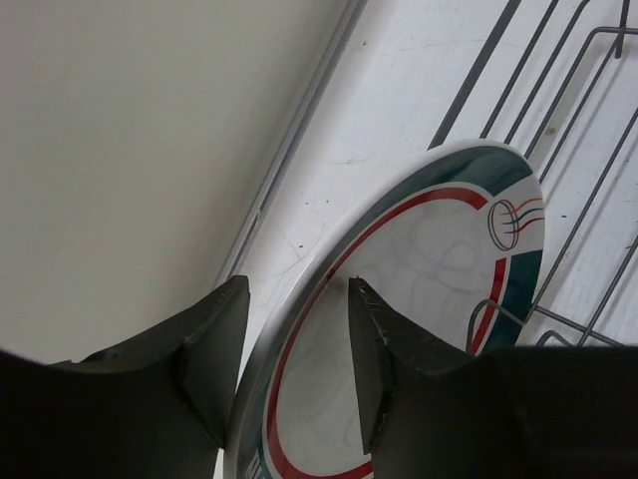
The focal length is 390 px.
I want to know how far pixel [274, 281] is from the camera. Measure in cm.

Around 37.7 centimetres.

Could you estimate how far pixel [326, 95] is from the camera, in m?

About 0.404 metres.

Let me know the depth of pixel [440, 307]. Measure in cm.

The depth is 19.2 centimetres.

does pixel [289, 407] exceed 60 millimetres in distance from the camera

yes

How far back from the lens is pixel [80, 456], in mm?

I'd say 50 millimetres.

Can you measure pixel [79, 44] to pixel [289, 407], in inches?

approx 10.2 inches

